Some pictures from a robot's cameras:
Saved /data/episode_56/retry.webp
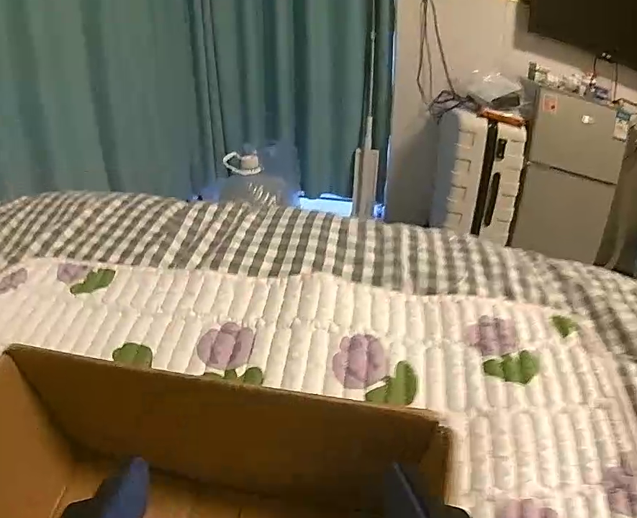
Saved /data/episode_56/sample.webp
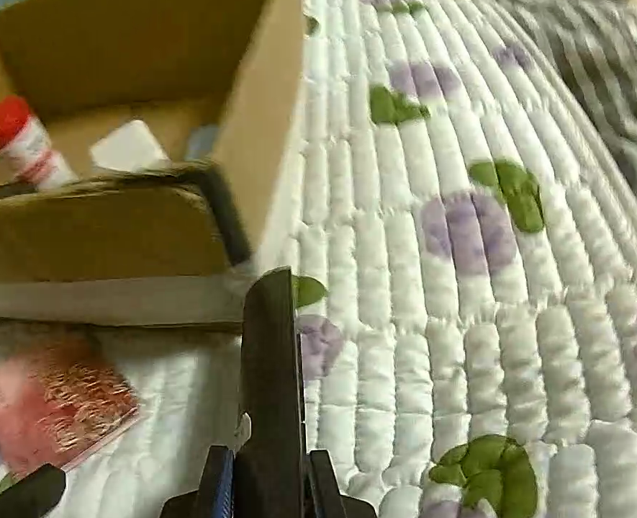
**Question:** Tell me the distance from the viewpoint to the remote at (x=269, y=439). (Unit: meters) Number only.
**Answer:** 0.11

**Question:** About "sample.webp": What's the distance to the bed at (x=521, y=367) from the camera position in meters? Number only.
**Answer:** 0.14

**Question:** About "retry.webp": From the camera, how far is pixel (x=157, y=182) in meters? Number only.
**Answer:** 1.78

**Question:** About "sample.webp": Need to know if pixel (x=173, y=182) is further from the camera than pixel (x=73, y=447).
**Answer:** No

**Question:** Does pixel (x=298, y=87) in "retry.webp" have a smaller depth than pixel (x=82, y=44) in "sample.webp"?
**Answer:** No

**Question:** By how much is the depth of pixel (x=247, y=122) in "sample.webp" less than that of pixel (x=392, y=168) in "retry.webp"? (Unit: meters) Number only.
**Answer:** 1.91

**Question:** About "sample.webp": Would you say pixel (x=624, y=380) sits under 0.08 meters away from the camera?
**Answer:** No

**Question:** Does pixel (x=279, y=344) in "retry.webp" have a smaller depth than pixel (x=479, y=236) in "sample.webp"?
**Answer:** No

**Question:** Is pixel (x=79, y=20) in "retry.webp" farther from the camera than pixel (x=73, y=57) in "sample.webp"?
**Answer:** Yes

